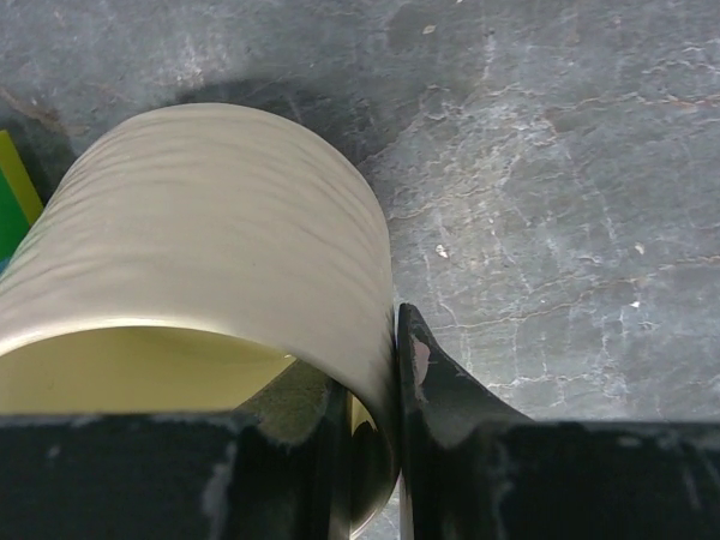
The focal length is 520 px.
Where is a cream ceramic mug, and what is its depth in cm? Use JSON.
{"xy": [199, 270], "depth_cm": 9.0}
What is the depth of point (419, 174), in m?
0.17
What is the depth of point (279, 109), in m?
0.17
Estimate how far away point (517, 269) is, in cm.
19.2
